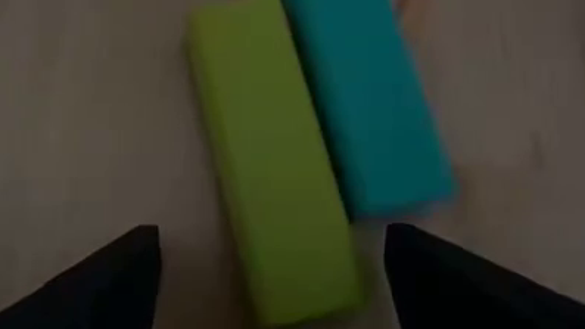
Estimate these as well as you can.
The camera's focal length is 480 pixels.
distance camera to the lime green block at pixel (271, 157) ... 10.6cm
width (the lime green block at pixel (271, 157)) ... 2.4cm
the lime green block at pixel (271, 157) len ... 7.5cm
